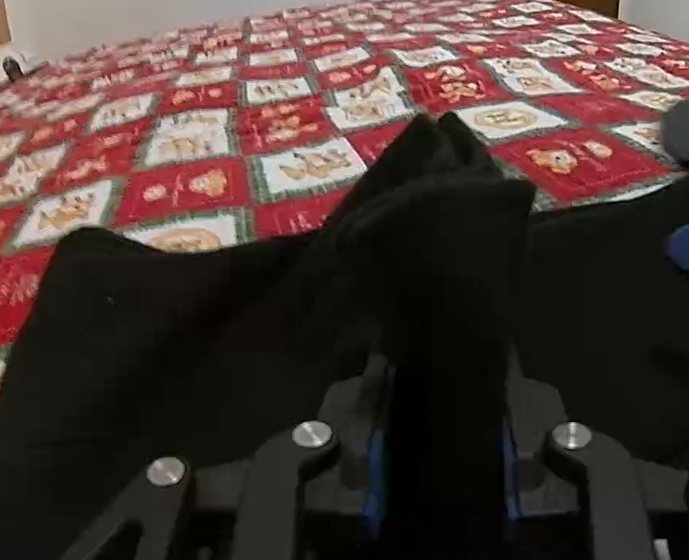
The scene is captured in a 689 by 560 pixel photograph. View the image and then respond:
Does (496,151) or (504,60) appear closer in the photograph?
(496,151)

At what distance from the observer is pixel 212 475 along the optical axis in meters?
0.077

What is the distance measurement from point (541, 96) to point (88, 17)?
2124 mm

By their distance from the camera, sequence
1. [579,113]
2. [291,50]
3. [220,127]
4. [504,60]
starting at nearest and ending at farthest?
1. [579,113]
2. [220,127]
3. [504,60]
4. [291,50]

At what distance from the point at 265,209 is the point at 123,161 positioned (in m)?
0.184

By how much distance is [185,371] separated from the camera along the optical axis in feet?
0.566

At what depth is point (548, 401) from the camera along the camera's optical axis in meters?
0.086

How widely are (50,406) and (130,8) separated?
220.2 cm

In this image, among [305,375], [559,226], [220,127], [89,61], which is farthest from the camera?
[89,61]

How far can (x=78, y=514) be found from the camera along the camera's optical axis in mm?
132

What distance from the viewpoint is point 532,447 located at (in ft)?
0.250

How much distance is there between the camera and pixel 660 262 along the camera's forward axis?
0.588ft

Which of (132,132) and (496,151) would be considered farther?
(132,132)

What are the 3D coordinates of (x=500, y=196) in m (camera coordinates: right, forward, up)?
(0.027, 0.080, 0.014)

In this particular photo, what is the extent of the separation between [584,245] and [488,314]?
0.136m

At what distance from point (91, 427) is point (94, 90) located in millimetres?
694

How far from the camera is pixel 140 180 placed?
1.139ft

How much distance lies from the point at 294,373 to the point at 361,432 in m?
0.088

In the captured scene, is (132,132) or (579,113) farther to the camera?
(132,132)

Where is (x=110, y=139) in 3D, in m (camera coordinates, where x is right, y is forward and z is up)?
(-0.249, 0.448, 0.134)

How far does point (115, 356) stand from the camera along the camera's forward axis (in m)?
0.177

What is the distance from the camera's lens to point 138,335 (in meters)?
0.181

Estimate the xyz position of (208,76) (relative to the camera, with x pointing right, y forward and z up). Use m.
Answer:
(-0.197, 0.608, 0.269)
